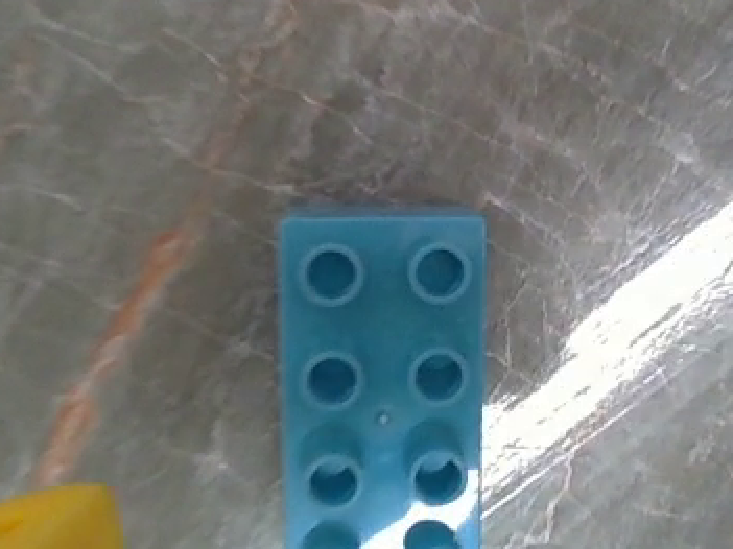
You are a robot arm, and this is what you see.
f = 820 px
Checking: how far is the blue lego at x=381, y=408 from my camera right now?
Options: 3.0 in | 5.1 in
5.1 in
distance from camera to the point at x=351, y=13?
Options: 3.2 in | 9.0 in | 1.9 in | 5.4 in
5.4 in
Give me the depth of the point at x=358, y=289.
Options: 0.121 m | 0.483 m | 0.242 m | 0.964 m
0.121 m
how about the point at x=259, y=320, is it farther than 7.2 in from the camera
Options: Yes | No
No
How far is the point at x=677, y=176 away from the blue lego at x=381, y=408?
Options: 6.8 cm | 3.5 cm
6.8 cm
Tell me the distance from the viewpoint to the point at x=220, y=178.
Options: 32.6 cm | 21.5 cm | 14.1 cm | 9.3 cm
14.1 cm
